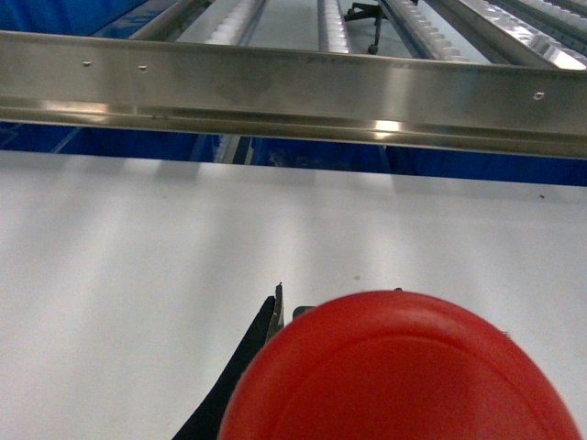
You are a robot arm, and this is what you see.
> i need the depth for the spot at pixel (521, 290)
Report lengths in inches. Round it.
16 inches from the camera.
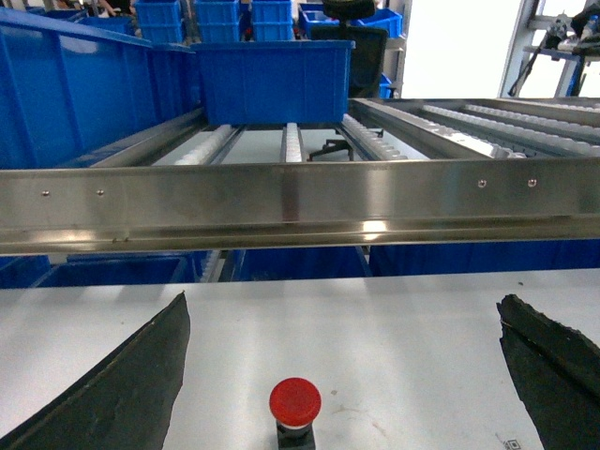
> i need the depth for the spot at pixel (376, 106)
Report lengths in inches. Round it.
40 inches from the camera.
